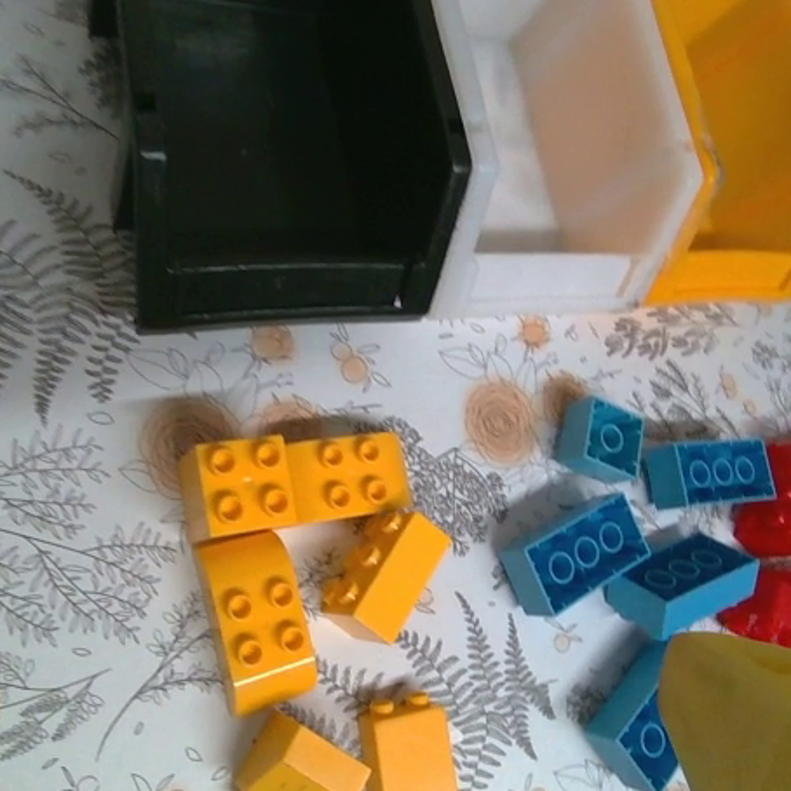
(1) The orange-yellow brick seen at (265, 652) never gets reached by a sideways scan starting at the image centre if the scan goes which way, left or right?
A. right
B. left
Solution: A
(2) In the camera image, which one lacks the other on its right side: the light blue lego seen at (699, 575) or the orange-yellow lego seen at (389, 570)?
A. the light blue lego
B. the orange-yellow lego
Solution: A
(3) Does a leftward nudge carry the white container seen at (579, 218) away from the centre or toward the centre of the image?
A. away from the centre
B. toward the centre
Solution: B
(4) Which direction, right or left, must x grow across the image so that the orange-yellow lego seen at (389, 570) gets a smaller x than the orange-yellow brick seen at (265, 652)?
A. right
B. left
Solution: B
(5) If a perception system reported the light blue lego seen at (699, 575)'s side relative to the gripper in the camera view with left and right swapped by a bug, which side would it report, left or right?
A. right
B. left
Solution: B
